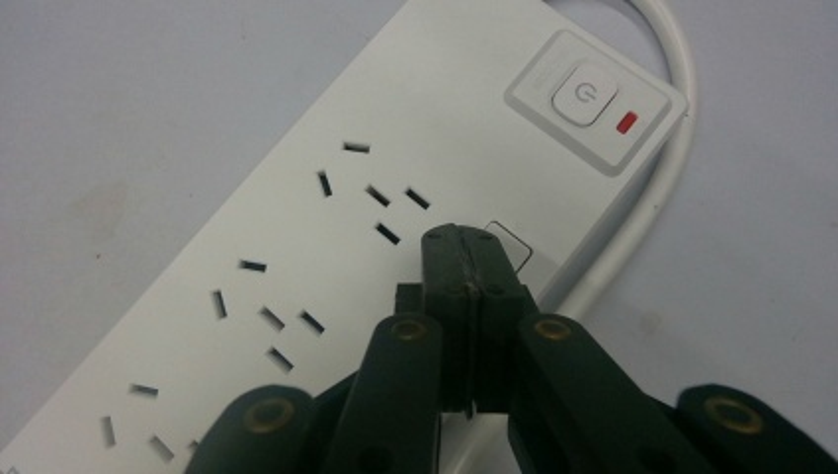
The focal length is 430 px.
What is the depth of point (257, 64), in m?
0.16
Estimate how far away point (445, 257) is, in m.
0.09
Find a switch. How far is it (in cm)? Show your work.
Position in the image: (586, 93)
Edges: (566, 79), (604, 110)
Apparent size = sqrt((604 - 566)**2 + (110 - 79)**2) = 49 px
Real size ~ 1.4 cm
Depth = focal length * real size / apparent size = 430 * 1.4 / 49 = 12.3 cm
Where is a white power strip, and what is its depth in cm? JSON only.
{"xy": [491, 123], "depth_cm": 12.2}
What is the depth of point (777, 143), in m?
0.14
